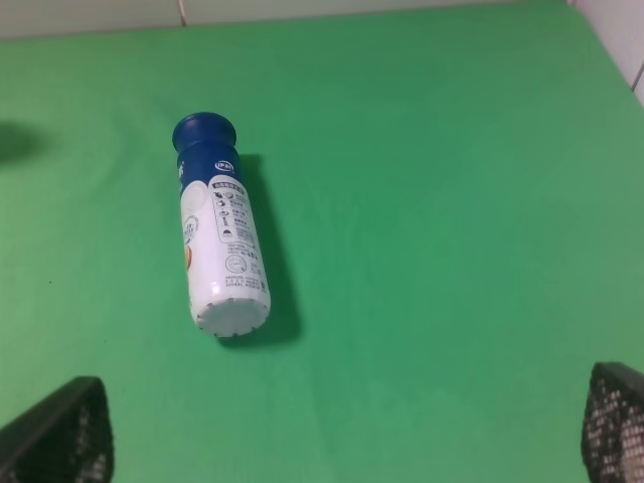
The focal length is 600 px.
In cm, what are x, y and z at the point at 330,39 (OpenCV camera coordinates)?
(1.1, -20.6, 61.1)

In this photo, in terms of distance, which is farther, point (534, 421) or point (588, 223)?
point (588, 223)

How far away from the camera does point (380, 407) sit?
1.241 feet

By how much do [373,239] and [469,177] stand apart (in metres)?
0.105

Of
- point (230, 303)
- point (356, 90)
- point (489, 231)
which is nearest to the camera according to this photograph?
point (230, 303)

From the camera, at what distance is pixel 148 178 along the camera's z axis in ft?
1.614

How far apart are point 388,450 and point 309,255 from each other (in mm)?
151

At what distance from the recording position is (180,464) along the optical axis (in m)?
0.356

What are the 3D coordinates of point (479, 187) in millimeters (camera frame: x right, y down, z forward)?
(129, -47, 492)

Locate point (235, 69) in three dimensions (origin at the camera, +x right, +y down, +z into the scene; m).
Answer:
(-0.080, -0.167, 0.579)

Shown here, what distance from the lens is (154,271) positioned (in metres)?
0.437

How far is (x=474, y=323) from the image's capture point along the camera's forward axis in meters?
0.415

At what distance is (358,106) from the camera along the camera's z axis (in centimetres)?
55.0

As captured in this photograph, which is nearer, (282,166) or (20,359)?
(20,359)

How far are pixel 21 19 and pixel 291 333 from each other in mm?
434

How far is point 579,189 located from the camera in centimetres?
49.1

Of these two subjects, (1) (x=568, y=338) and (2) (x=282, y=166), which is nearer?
(1) (x=568, y=338)

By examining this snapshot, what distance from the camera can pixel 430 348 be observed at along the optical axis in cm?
40.3

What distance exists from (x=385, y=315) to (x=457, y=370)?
0.195 feet

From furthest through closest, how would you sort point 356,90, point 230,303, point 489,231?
1. point 356,90
2. point 489,231
3. point 230,303

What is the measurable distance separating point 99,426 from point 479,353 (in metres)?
0.334

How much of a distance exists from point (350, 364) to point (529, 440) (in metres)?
0.116

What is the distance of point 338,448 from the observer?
0.362m
